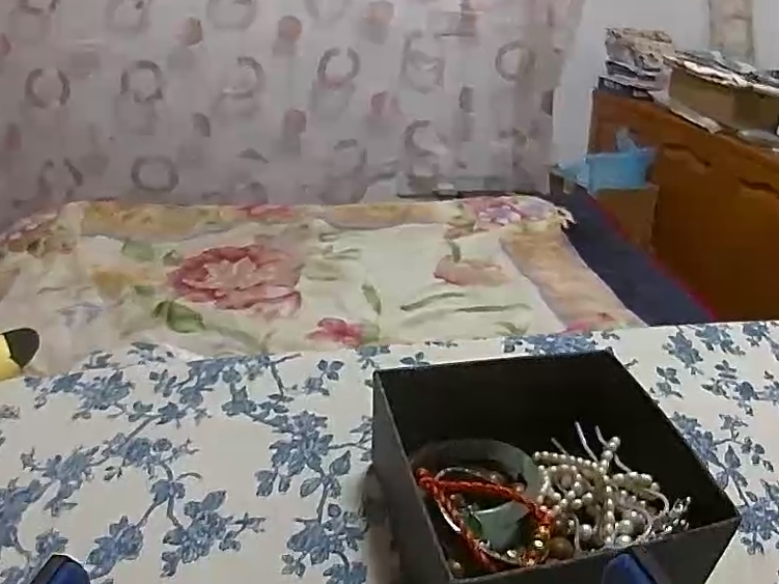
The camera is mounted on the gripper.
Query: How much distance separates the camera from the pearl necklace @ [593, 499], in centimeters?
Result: 28.1
